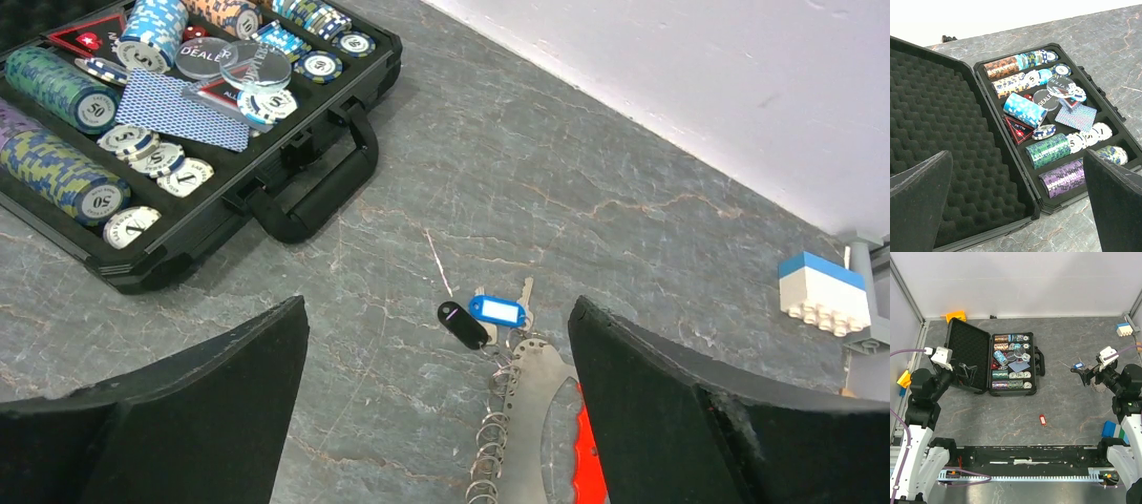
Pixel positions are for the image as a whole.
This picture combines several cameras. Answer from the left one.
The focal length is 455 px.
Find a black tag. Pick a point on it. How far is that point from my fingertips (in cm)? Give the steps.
Where the fingertips would meet: pixel (438, 305), depth ≈ 15.0 cm
Black tag: pixel (463, 324), depth ≈ 37.2 cm
Forward = object depth - fingertip depth = 37.2 - 15.0 = 22.2 cm
Right of the fingertips ≈ 1.8 cm
Down from the fingertips ≈ 4.2 cm
Total distance = √(forward² + right² + down²) = √(22.2² + 1.8² + 4.2²) = 22.7 cm
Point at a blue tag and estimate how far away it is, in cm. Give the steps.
Pixel: (495, 311)
Edges: (468, 305), (526, 317)
Size in pixels = √((526 - 468)² + (317 - 305)²) = 59 px
Real size ≈ 5.0 cm
Distance from the camera = focal length × real size / size in pixels = 455 × 5.0 / 59 = 38.6 cm
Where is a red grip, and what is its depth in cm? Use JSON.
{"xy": [585, 462], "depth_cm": 33.9}
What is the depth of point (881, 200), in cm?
48.7
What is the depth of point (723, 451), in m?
0.068
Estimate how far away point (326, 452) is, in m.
0.310
